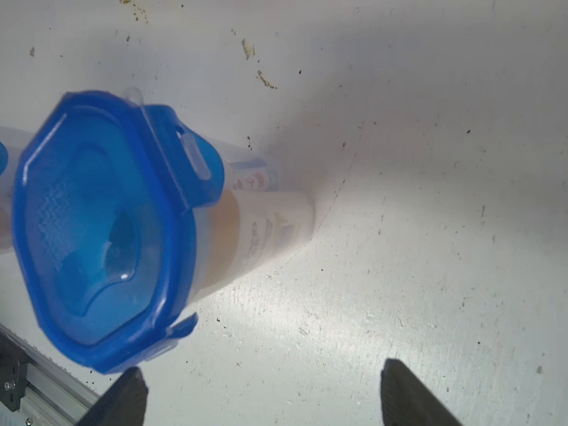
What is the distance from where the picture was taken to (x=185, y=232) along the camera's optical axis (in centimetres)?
9.2

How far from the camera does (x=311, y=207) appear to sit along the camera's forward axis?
0.218 m

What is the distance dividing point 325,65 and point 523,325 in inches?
6.85

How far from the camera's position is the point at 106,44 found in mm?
284

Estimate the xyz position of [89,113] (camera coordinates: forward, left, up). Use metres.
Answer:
(0.095, 0.062, 0.030)

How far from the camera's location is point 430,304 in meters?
0.198

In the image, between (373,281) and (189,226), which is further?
(373,281)

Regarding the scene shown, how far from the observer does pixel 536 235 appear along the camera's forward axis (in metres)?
0.180

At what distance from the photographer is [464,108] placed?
0.187 m

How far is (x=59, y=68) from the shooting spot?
0.311 metres

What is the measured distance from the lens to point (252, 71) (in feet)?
0.755

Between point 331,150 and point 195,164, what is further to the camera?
point 331,150

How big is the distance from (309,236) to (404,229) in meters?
0.056

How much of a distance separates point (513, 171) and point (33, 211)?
0.223 metres

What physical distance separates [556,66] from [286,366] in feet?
0.727

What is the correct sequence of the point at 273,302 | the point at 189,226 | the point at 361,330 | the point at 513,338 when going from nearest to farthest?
the point at 189,226
the point at 513,338
the point at 361,330
the point at 273,302

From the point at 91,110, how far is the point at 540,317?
222mm

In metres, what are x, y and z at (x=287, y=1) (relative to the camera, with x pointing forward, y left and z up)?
(0.219, -0.002, 0.137)

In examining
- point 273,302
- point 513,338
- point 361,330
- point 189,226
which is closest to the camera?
point 189,226

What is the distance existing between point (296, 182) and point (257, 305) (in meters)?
0.089

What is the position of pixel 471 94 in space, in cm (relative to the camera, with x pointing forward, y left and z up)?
(18.6, -10.0, 6.1)

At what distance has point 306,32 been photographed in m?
0.215
